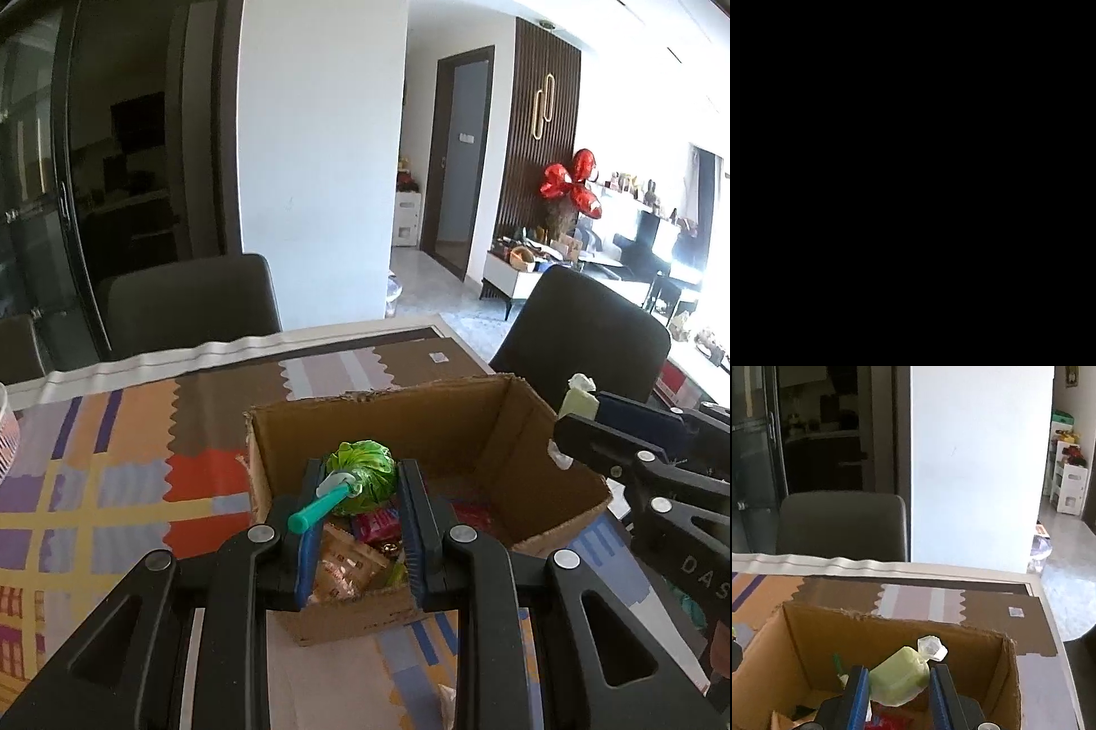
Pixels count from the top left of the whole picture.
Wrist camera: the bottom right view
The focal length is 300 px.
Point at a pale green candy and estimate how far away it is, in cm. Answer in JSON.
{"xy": [899, 675], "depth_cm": 12.0}
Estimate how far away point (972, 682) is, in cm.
30.1
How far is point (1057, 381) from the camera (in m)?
3.172
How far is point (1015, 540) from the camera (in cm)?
137.0
